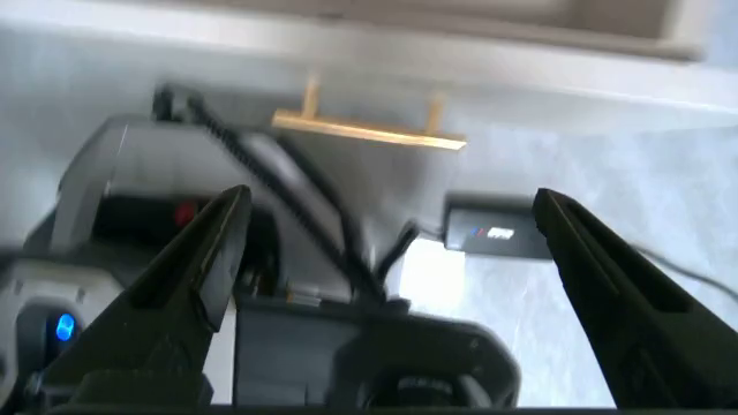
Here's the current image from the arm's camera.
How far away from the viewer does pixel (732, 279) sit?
29.5 inches
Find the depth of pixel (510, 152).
29.1 inches
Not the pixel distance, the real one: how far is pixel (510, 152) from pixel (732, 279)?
20.5 inches
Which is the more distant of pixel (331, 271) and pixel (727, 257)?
Pixel (727, 257)
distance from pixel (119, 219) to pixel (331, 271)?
13.9 inches
